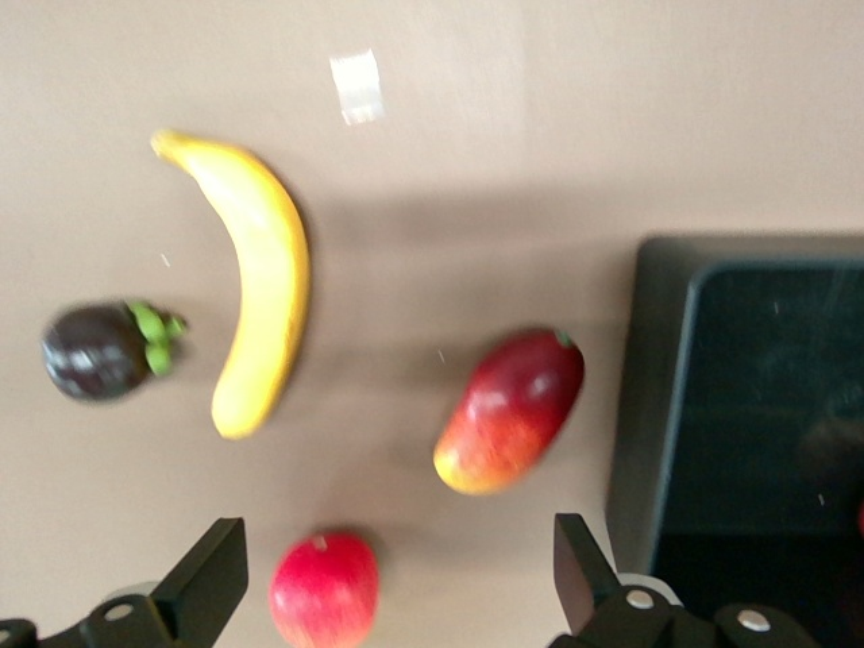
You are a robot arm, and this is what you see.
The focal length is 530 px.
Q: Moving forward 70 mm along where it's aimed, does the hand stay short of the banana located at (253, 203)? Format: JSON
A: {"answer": true}
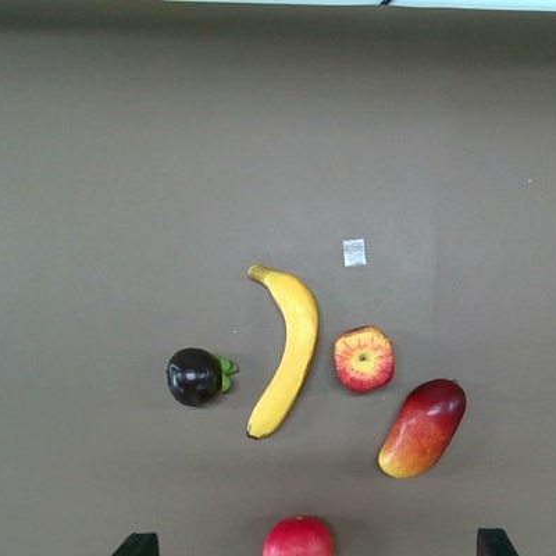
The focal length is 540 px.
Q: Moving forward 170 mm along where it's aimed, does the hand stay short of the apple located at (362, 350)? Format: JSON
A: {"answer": true}
